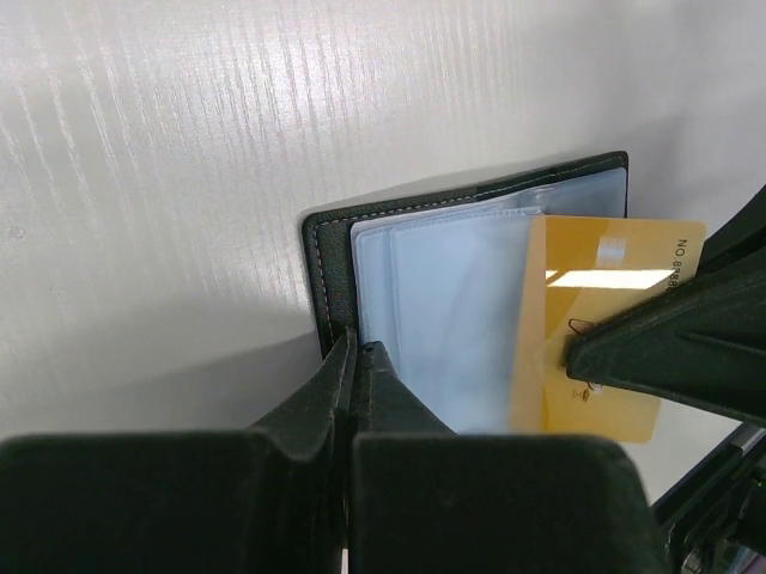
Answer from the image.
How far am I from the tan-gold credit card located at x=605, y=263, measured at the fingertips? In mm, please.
84

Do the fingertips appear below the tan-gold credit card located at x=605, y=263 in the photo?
yes

